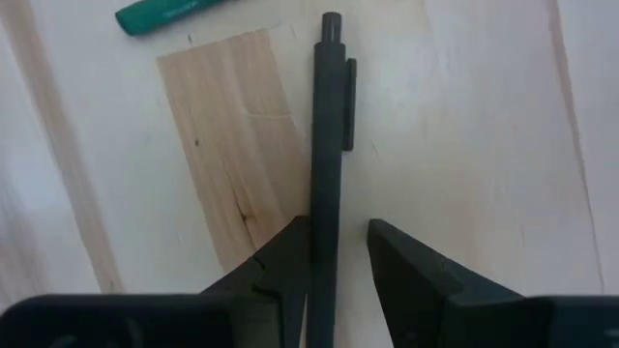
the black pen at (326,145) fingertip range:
30 mm
